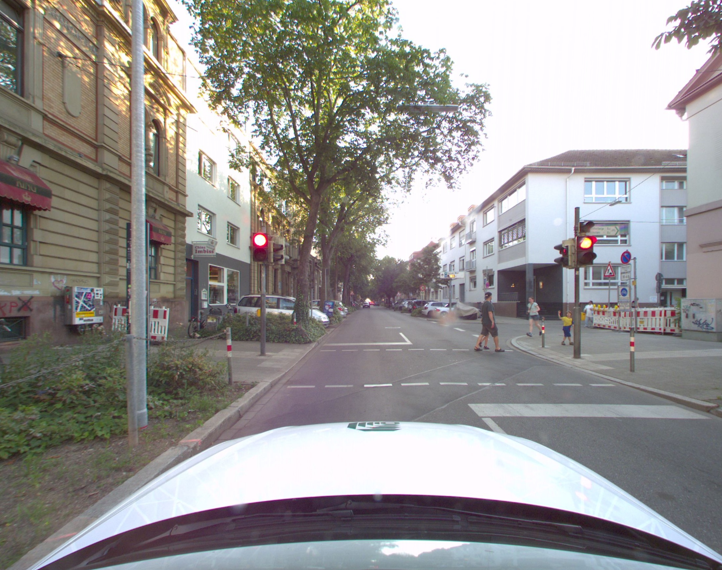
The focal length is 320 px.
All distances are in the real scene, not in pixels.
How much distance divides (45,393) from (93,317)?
23.8 ft

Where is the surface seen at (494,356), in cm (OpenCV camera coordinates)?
(358, 191, 834)

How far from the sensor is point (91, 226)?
9.89 m

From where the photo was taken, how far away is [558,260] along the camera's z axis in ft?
28.7

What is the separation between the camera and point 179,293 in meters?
13.9

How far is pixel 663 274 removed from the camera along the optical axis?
67.4 feet

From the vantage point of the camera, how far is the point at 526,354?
8.80m

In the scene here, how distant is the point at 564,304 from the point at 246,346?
21.8 metres

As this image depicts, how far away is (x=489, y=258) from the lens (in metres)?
29.9

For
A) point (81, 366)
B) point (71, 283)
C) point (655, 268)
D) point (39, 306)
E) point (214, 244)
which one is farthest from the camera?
point (655, 268)

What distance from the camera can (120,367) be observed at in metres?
4.72

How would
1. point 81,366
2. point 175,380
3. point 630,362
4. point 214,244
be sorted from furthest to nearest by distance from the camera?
point 214,244
point 630,362
point 175,380
point 81,366

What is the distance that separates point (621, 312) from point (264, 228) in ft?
53.3

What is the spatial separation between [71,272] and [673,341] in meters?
18.5

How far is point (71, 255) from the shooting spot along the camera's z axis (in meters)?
9.18

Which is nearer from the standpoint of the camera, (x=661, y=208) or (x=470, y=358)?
(x=470, y=358)

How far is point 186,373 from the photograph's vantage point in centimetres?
460

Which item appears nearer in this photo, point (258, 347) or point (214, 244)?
point (258, 347)

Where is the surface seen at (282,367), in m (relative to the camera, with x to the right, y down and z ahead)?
(-1.81, 1.88, 7.30)

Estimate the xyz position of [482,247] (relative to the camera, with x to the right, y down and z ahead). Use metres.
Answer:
(12.15, -3.65, 31.55)

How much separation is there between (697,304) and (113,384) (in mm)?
15925

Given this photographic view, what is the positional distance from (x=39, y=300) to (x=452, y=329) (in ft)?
48.5

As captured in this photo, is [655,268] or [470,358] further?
[655,268]
